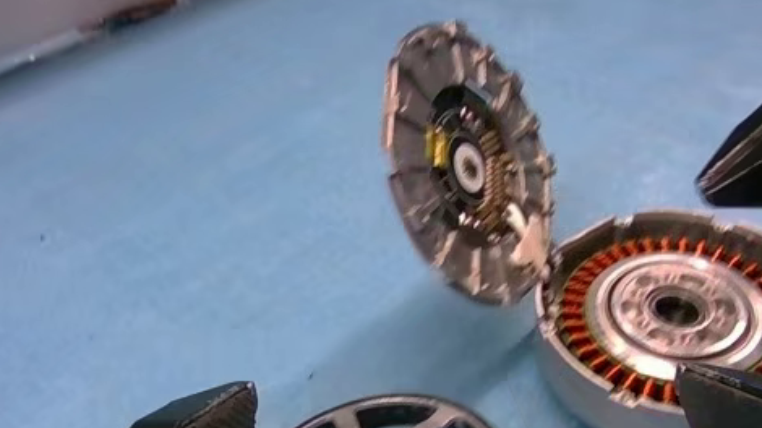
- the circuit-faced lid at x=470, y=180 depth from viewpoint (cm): 21.2
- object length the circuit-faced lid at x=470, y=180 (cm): 9.1
